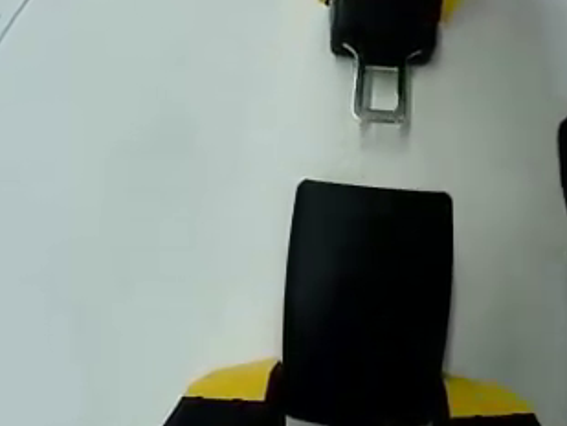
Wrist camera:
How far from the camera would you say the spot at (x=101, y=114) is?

Approx. 18.7 centimeters.

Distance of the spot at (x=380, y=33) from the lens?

Approx. 16.0 centimeters.

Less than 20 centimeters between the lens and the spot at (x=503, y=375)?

Yes.

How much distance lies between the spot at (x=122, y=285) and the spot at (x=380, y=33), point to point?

Approx. 16.0 centimeters.

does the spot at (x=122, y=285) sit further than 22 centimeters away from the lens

No.

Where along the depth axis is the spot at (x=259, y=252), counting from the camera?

Approx. 15.0 centimeters.

